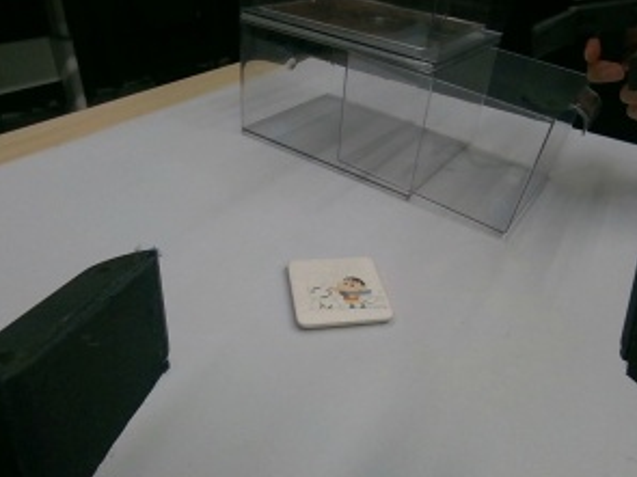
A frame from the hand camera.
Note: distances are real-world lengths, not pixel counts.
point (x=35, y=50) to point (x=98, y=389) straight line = 1941 millimeters
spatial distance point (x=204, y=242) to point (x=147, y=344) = 255 millimeters
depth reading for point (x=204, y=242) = 330 millimeters
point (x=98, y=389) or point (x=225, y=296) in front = Point (x=98, y=389)
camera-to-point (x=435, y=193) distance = 375 millimeters
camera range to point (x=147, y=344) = 80 millimeters
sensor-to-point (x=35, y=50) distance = 1644 millimeters
